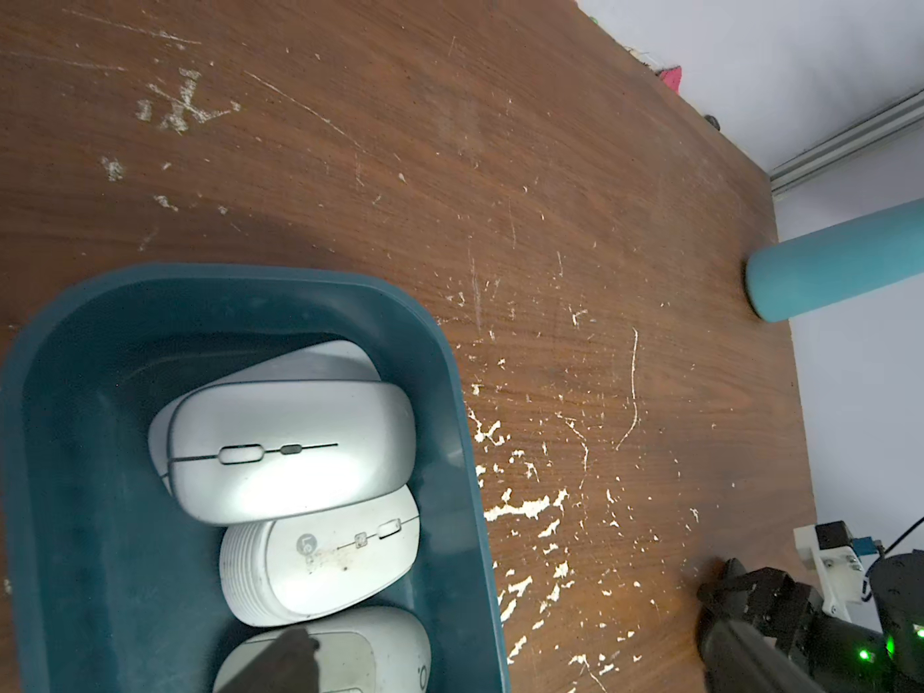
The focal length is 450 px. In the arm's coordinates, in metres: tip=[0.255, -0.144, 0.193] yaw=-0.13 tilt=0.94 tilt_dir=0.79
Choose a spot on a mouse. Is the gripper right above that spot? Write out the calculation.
Mouse: at (302, 565)
Where the gripper would land: (301, 576)
Gap right in the image ≈ -0.001 m
Gap up in the image ≈ 0.004 m
Image right, in the arm's axes = (cos(yaw), sin(yaw)) = (cos(-0.13), sin(-0.13)) = (0.992, -0.130)
Image up, in the arm's axes = (-sin(yaw), cos(yaw)) = (0.130, 0.992)
Move = gap right · image right + gap up · image up = -0.001 · (0.992, -0.130) + 0.004 · (0.130, 0.992) = (0.000, 0.004) m
New position = tip + move = (0.255, -0.144) + (0.000, 0.004) = (0.255, -0.140) m
Length of the move = √(0.000² + 0.004²) = 0.004 m
Lined up (within 0.02 m)? 0.004 < 0.02, so yes
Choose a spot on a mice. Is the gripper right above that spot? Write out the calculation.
Mice: at (275, 448)
Where the gripper would land: (301, 576)
Gap right in the image ≈ -0.020 m
Gap up in the image ≈ 0.051 m
Image right, in the arm's axes = (cos(yaw), sin(yaw)) = (cos(-0.13), sin(-0.13)) = (0.992, -0.130)
Image up, in the arm's axes = (-sin(yaw), cos(yaw)) = (0.130, 0.992)
Move = gap right · image right + gap up · image up = -0.020 · (0.992, -0.130) + 0.051 · (0.130, 0.992) = (-0.013, 0.053) m
New position = tip + move = (0.255, -0.144) + (-0.013, 0.053) = (0.242, -0.091) m
Length of the move = √((-0.013)² + 0.053²) = 0.055 m
Lined up (within 0.02 m)? 0.055 ≥ 0.02, so no
